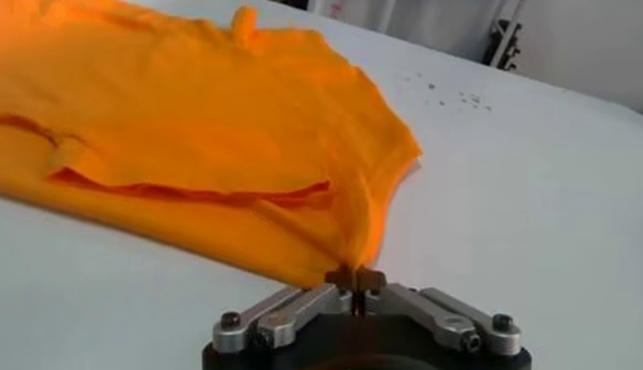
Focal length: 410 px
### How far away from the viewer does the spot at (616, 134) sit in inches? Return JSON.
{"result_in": 18.5}

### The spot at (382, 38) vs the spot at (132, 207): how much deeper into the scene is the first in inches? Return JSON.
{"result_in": 12.2}

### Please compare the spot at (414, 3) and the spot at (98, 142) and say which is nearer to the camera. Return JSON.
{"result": "spot at (98, 142)"}

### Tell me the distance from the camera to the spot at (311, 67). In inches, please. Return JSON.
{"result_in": 15.1}

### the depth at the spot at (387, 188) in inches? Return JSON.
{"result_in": 11.2}

